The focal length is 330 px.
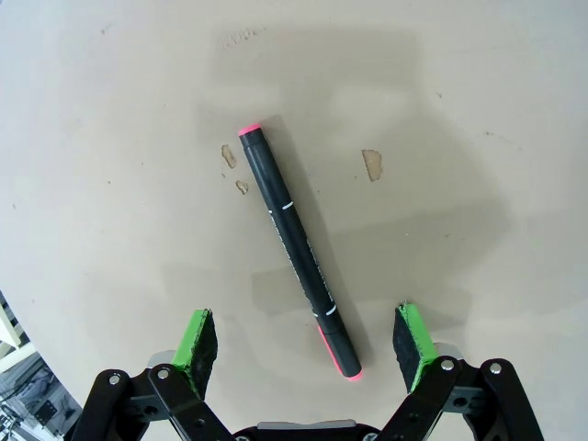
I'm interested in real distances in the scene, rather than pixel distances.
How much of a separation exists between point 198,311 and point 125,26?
0.439 feet

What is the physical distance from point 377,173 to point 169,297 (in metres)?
0.128

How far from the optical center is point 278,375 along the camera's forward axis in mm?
178

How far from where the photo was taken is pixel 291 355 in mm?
169

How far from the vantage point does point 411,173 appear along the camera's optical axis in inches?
4.71

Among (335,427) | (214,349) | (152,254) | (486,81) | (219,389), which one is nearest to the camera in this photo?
(335,427)

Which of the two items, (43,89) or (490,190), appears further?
(43,89)

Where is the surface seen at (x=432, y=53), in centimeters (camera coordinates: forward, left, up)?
(10.1, -4.9, 6.1)

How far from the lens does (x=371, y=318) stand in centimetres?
14.9

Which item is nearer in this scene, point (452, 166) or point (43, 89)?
point (452, 166)

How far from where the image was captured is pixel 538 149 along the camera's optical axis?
0.103 metres

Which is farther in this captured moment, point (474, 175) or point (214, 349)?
point (214, 349)

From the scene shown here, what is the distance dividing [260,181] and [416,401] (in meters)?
0.093

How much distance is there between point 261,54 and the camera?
11.4cm

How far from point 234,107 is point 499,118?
0.102 meters

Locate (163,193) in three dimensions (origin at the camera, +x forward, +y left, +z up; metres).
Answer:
(0.148, 0.061, 0.015)

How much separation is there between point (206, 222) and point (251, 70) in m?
0.070

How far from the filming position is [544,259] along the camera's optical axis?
0.387ft

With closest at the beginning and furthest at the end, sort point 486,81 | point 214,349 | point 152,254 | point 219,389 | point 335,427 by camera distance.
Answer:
1. point 335,427
2. point 486,81
3. point 214,349
4. point 152,254
5. point 219,389

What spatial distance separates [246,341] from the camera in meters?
0.173

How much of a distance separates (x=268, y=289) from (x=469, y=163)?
0.104 meters

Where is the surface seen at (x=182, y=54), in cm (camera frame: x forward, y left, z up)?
(12.0, 4.6, 7.1)

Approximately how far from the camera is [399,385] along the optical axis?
163 mm
